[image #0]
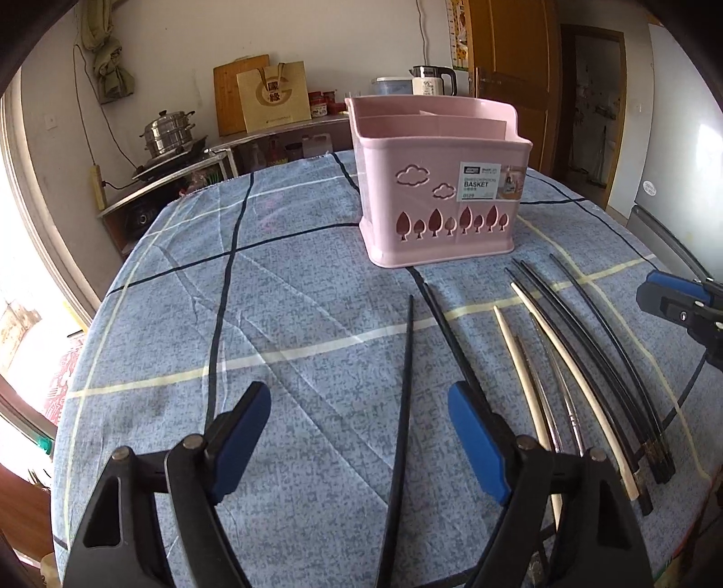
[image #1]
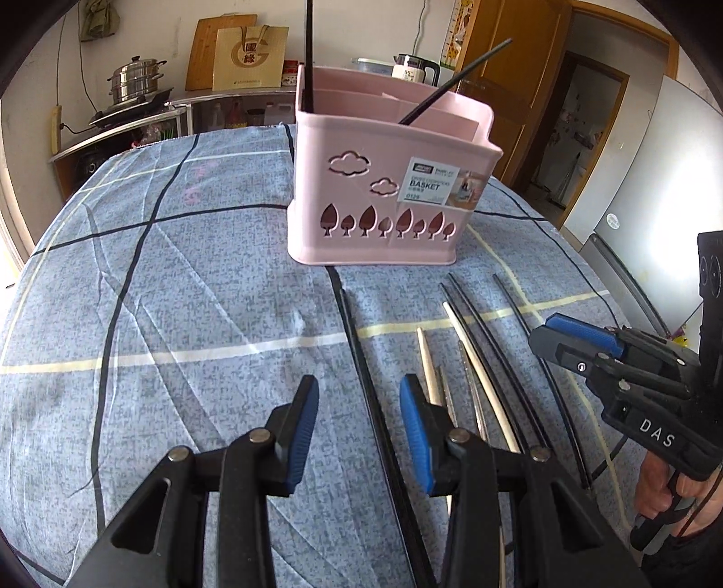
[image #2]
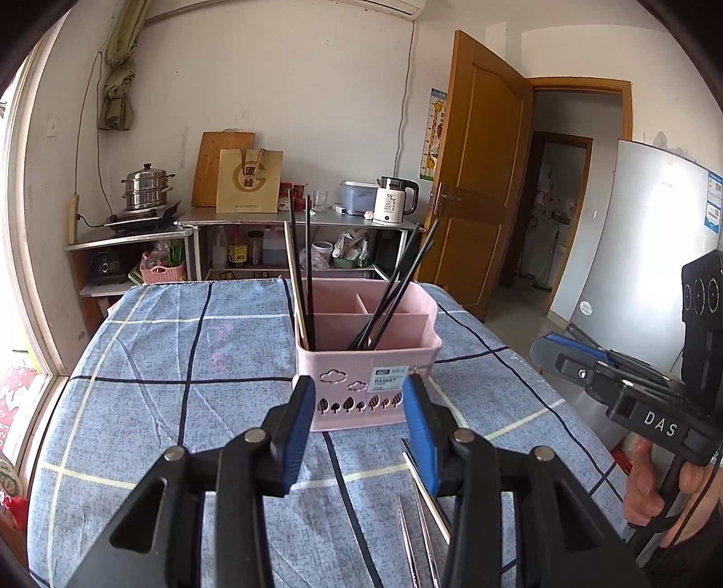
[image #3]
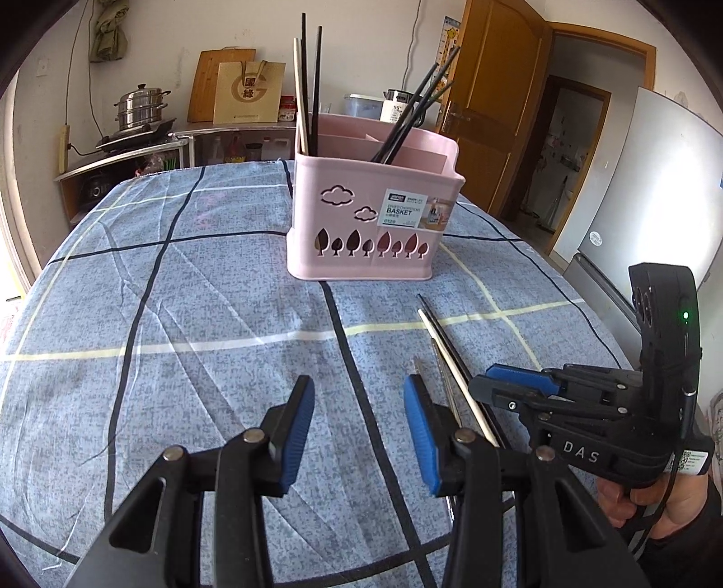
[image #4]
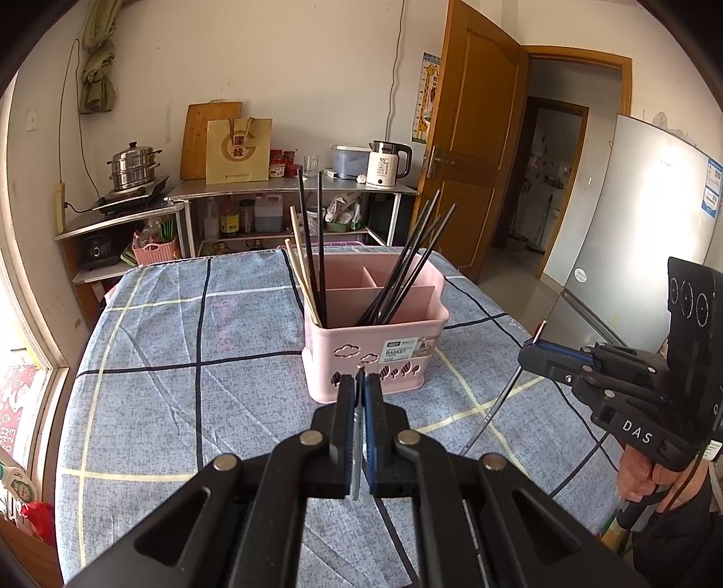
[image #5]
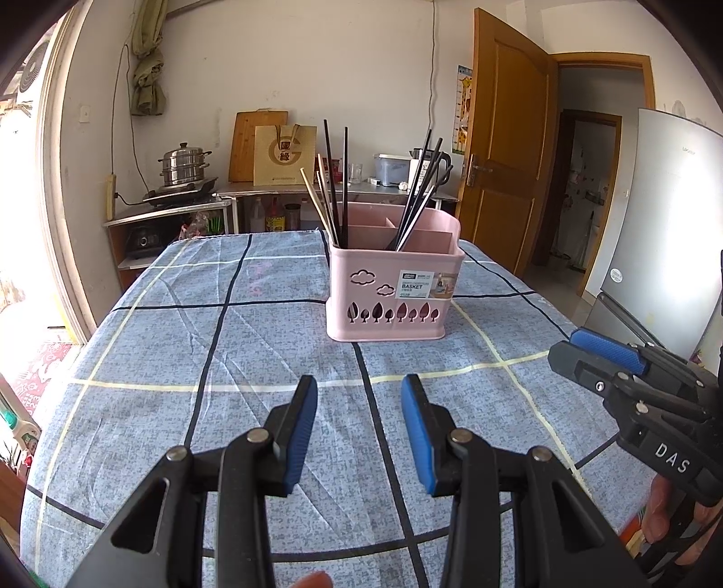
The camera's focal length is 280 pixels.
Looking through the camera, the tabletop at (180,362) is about 25.5 centimetres away.
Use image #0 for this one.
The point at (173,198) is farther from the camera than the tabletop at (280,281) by 80.6 centimetres.
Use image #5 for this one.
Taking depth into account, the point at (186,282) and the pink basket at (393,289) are 33.9 centimetres apart.
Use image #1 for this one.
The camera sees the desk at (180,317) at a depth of 15.0 centimetres.
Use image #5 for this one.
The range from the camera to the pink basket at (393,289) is 29.4 centimetres.
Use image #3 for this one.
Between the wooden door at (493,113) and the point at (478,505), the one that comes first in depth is the point at (478,505).
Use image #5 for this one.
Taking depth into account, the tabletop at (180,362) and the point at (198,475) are 24.3 centimetres apart.
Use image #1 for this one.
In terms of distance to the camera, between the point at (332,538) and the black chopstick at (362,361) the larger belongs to the black chopstick at (362,361).
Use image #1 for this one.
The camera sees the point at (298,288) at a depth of 18.2 centimetres.
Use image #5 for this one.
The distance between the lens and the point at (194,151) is 103.8 centimetres.
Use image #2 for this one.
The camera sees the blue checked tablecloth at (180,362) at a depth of 32.8 centimetres.
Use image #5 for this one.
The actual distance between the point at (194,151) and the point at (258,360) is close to 134.0 centimetres.
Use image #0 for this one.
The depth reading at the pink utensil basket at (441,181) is 18.6 centimetres.
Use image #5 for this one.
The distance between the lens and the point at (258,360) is 27.3 centimetres.
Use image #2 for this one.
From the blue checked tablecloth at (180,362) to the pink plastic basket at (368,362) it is 27.0 centimetres.
